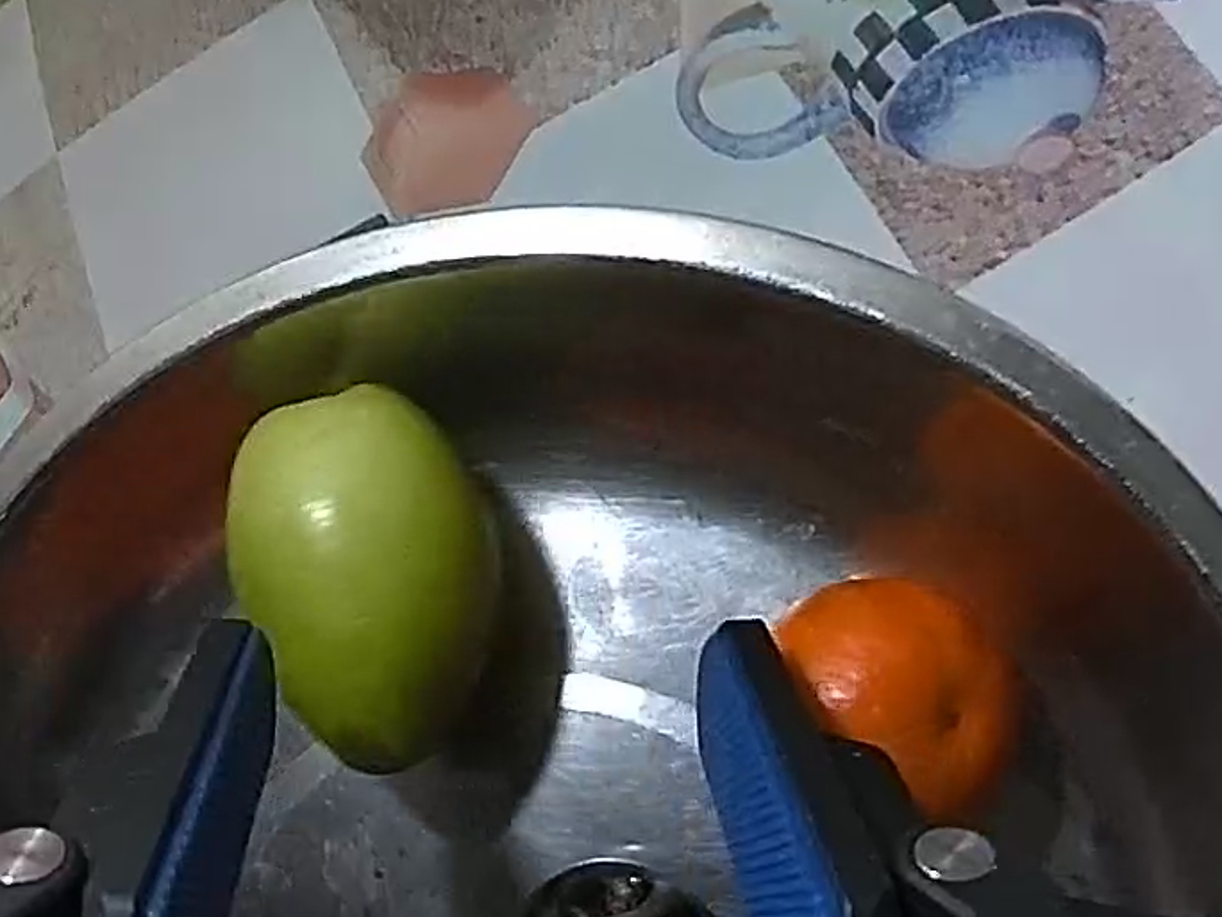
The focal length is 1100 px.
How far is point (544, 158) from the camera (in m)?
0.188
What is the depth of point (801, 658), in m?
0.124
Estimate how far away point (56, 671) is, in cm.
17.7
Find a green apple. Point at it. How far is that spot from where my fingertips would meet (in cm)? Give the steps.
Where the fingertips would meet: pixel (485, 669), depth ≈ 12.9 cm
Green apple: pixel (363, 571), depth ≈ 13.8 cm
Forward = object depth - fingertip depth = 13.8 - 12.9 = 0.9 cm
Right of the fingertips ≈ -1.6 cm
Down from the fingertips ≈ -1.1 cm
Distance = √(forward² + right² + down²) = √(0.9² + (-1.6)² + (-1.1)²) = 2.1 cm
